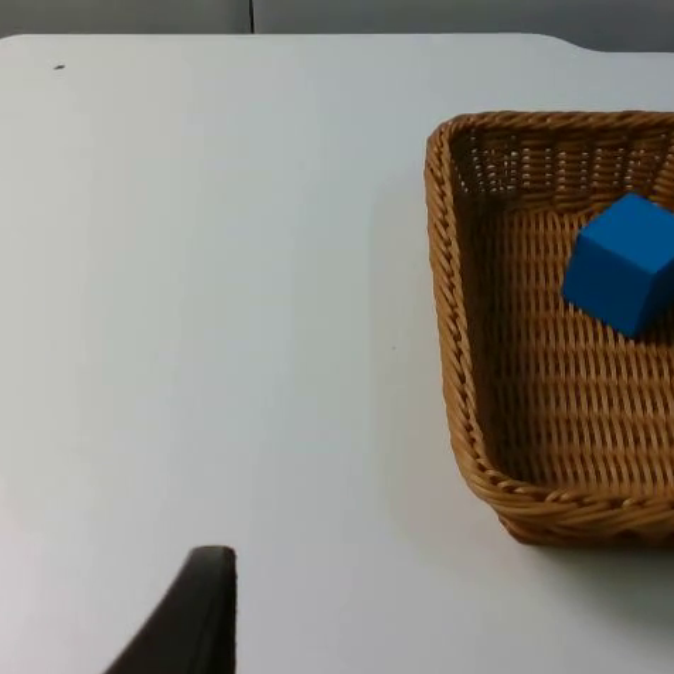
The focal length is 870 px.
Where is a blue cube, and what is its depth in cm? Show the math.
Location: (635, 254)
Endpoints: (598, 318), (660, 208)
Apparent size = sqrt((660 - 598)^2 + (318 - 208)^2) = 126 px
Real size: about 7.0 cm
Depth = focal length * real size / apparent size = 870 * 7.0 / 126 = 48.3 cm
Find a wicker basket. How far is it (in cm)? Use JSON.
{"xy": [588, 431], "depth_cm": 46.8}
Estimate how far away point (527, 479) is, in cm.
44.9
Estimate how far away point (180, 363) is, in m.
0.526
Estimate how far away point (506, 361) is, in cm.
50.1
